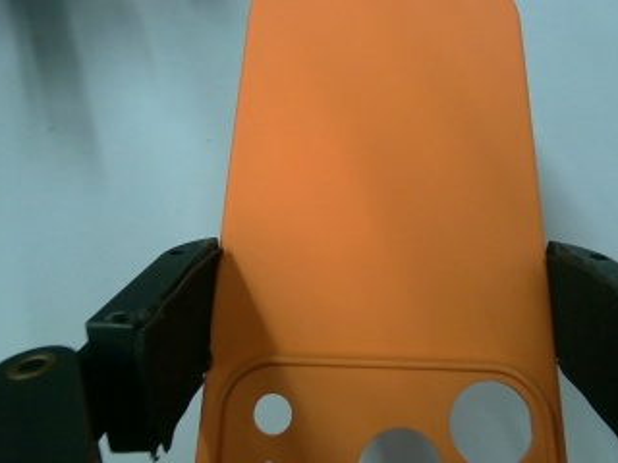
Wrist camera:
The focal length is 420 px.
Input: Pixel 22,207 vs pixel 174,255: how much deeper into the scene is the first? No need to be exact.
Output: By about 121 mm.
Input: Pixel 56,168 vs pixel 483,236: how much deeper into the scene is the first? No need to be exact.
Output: By about 125 mm.
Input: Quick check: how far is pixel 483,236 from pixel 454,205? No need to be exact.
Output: About 9 mm.
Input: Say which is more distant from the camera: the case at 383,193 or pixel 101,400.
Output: The more distant is the case at 383,193.
